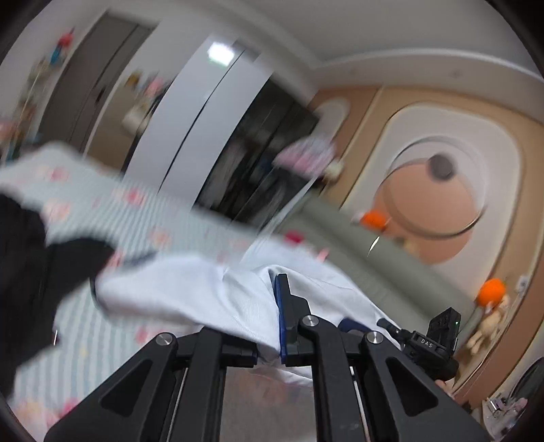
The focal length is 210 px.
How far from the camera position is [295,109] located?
201.7cm

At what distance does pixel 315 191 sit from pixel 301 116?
93.1 centimetres

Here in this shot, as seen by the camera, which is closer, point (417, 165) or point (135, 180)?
point (417, 165)

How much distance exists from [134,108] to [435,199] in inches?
95.51

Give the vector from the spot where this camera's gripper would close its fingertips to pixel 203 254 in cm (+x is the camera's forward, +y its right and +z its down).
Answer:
(85.2, -30.3, 10.1)

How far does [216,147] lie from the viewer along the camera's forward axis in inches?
72.95

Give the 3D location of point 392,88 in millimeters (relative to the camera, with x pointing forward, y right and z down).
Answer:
(1425, 1197, -1297)

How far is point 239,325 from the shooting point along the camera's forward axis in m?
0.08

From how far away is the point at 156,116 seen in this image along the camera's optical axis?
1.49m

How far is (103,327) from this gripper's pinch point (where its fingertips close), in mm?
495

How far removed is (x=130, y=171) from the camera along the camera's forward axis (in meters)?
1.59

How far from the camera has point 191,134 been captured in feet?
5.59

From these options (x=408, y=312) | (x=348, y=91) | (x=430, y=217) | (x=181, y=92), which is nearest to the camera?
(x=408, y=312)

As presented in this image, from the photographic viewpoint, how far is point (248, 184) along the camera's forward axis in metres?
2.19

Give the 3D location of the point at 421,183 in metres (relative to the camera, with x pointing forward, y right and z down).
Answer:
(1.089, 1.011, -0.274)

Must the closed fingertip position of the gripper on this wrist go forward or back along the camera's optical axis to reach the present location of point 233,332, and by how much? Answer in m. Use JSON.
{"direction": "back", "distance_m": 0.055}

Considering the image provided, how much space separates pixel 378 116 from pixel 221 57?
1.52m

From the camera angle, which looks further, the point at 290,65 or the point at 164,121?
the point at 290,65

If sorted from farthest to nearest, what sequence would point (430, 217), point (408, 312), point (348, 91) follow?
point (348, 91)
point (430, 217)
point (408, 312)

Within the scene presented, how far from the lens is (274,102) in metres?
1.91

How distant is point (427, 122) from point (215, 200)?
207.3cm

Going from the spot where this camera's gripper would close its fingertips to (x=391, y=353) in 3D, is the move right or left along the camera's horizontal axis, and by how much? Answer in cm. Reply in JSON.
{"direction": "right", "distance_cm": 4.7}

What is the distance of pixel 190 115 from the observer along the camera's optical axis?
5.313 feet

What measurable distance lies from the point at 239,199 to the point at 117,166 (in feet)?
4.28

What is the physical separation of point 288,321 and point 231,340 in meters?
0.03

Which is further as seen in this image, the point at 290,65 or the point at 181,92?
the point at 290,65

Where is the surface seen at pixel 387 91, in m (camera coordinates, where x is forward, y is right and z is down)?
(1.473, 1.152, -1.275)
